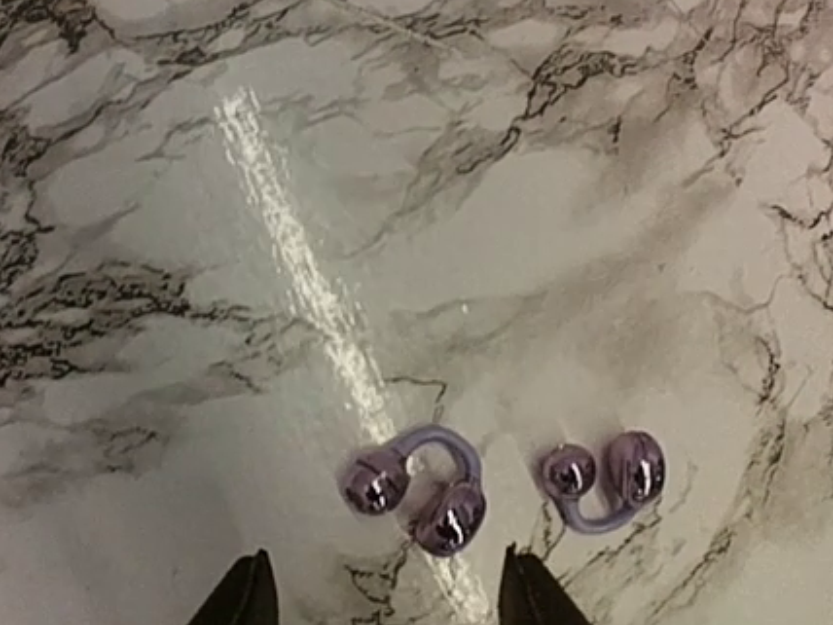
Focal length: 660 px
**Question:** You're trying to reach the earbud at [635, 456]. Move left or right?
**Answer:** Right.

**Question:** Does the TCP fall short of the earbud at [635, 456] after 3 cm along its heading?
**Answer:** Yes.

